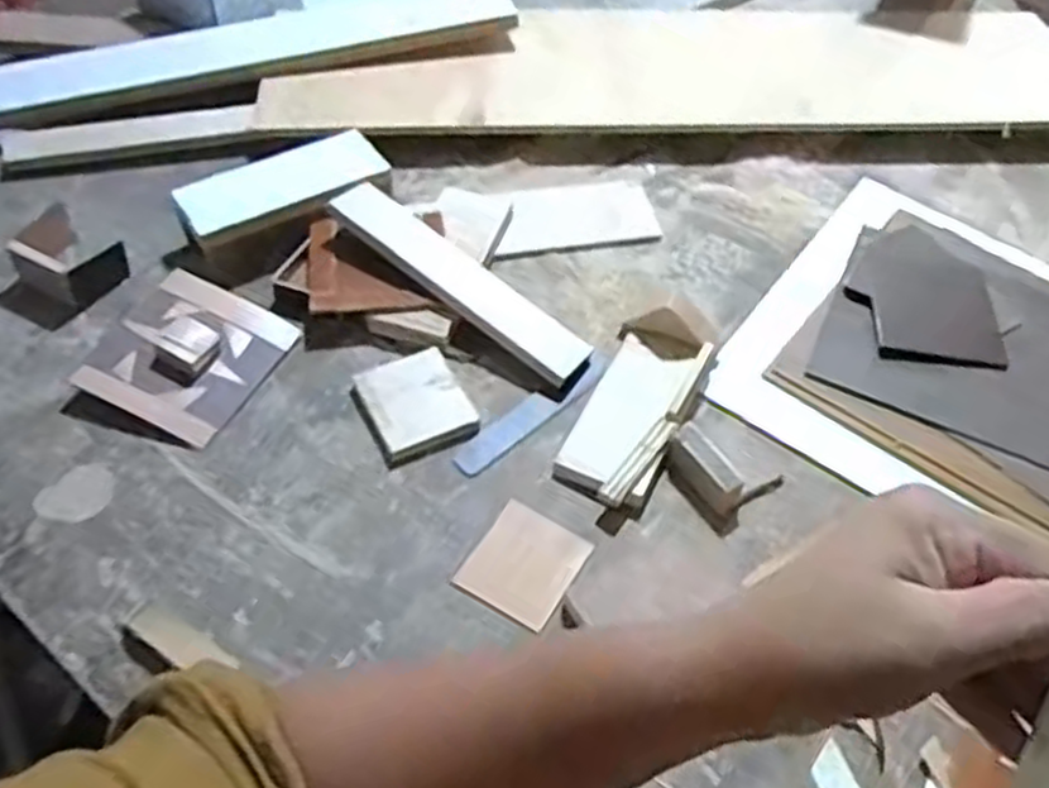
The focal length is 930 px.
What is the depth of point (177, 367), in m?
0.690
